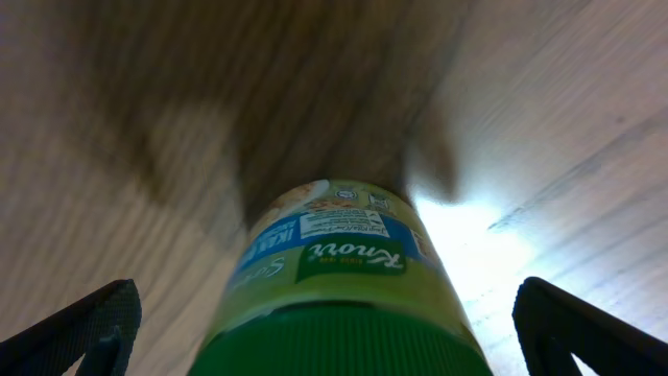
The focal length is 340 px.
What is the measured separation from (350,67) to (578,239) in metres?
0.105

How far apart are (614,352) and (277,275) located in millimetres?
66

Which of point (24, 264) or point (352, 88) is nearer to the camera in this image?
point (352, 88)

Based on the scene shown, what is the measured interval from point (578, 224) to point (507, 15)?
0.079 metres

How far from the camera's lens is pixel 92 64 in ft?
0.339

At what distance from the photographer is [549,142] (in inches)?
4.35

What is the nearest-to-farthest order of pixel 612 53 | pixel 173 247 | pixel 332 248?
1. pixel 332 248
2. pixel 612 53
3. pixel 173 247

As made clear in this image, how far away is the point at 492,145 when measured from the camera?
0.111 meters

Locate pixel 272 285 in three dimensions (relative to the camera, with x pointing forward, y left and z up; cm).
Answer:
(6.7, 1.2, -2.0)

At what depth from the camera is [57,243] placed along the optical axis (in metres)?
0.130

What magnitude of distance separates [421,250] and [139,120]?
0.097 metres

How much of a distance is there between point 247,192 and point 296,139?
0.027 m

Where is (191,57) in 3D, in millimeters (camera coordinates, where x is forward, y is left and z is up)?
(102, 42, 39)

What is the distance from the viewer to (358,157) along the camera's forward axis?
11.4 centimetres

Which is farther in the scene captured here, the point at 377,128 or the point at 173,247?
the point at 173,247

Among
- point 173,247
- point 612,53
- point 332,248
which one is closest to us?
point 332,248

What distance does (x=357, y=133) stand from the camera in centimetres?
11.1

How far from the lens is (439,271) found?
8.2cm

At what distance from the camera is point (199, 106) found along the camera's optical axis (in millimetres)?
108

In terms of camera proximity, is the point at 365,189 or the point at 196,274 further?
the point at 196,274

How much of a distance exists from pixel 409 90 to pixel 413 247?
1.97 inches

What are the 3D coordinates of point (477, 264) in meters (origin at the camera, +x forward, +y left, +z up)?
(0.130, -0.057, -0.030)

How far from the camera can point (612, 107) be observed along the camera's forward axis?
0.105m
